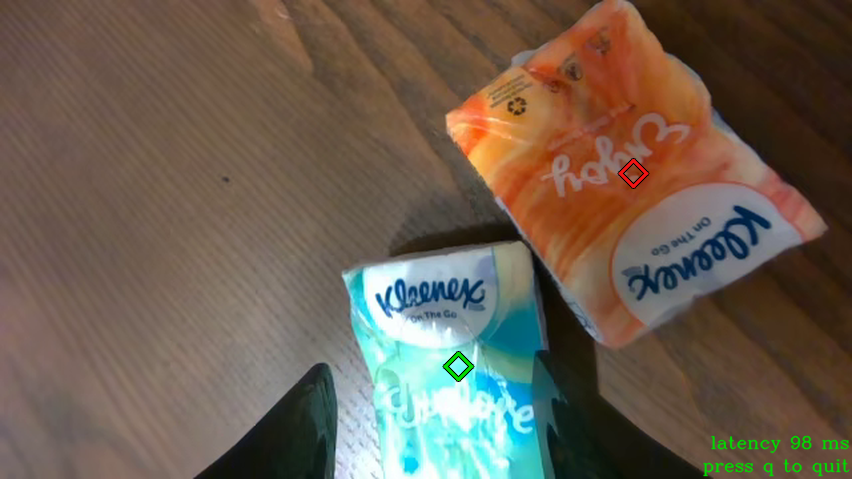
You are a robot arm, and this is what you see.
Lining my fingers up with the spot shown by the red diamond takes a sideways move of 48 mm to the right.
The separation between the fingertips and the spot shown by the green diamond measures 21 mm.
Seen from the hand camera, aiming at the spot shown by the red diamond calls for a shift up.
